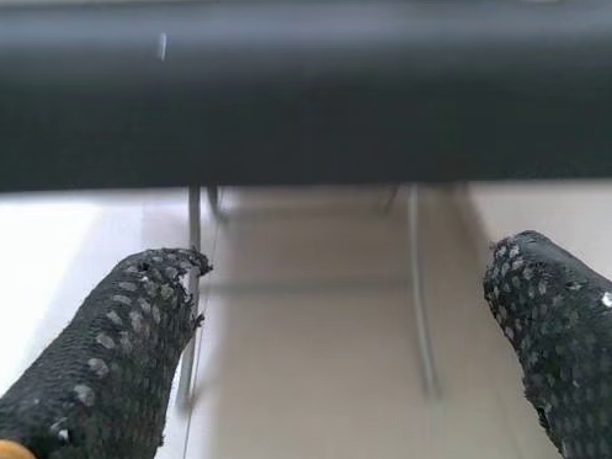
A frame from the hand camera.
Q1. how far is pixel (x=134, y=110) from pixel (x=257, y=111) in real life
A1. Approximately 71 mm.

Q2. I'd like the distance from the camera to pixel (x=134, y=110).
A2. Approximately 287 mm.

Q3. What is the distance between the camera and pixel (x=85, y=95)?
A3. Approximately 281 mm.

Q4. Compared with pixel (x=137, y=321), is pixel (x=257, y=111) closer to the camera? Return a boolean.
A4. False

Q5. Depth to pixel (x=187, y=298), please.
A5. Approximately 94 mm.

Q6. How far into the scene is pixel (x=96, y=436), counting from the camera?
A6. Approximately 60 mm.

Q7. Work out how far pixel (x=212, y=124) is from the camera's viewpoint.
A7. Approximately 294 mm.

